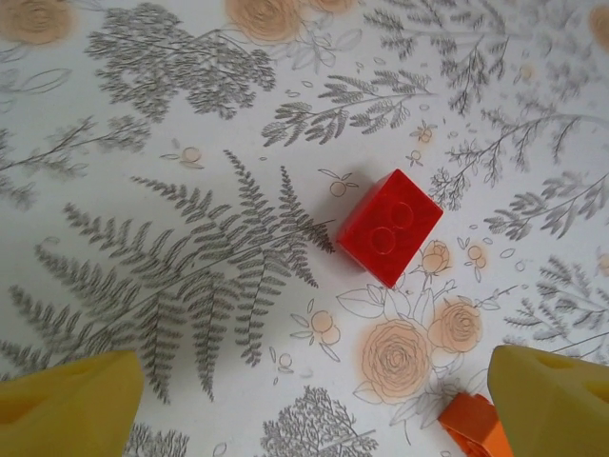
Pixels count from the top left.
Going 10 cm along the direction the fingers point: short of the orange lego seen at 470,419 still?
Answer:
No.
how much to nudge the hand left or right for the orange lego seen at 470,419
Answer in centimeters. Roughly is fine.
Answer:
7 cm right.
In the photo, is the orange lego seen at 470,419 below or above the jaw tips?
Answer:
Below.
